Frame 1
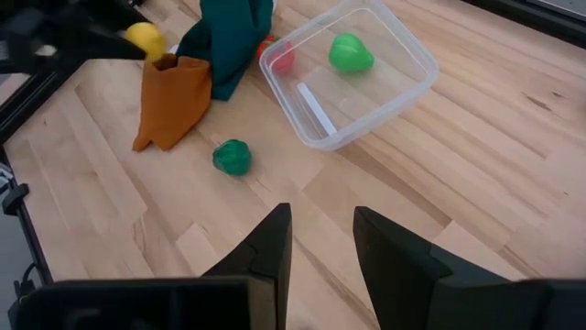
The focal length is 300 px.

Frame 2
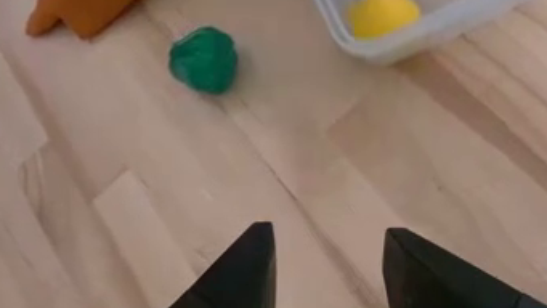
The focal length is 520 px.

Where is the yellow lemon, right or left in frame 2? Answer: right
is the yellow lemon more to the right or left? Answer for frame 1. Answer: left
